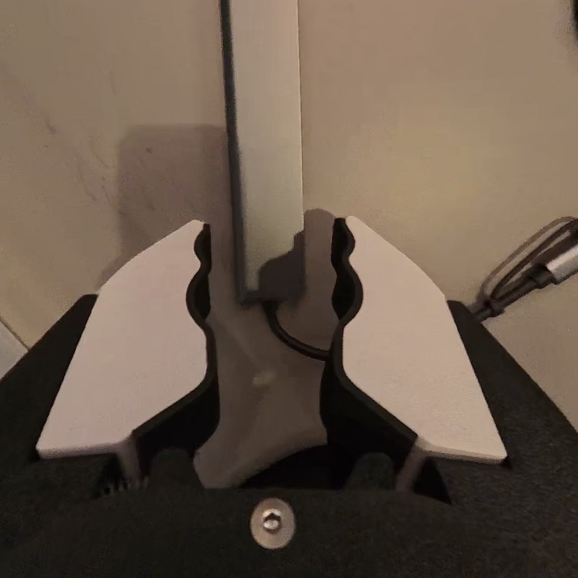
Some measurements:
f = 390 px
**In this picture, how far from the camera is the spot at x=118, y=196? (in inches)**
6.2

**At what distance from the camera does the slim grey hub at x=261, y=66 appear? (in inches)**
5.3

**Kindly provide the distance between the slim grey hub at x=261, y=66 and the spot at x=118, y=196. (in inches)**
3.1

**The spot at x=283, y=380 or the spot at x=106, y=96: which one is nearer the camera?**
spot at x=106, y=96

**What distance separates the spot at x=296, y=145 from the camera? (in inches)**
5.7

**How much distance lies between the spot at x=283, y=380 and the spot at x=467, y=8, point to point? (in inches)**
6.4

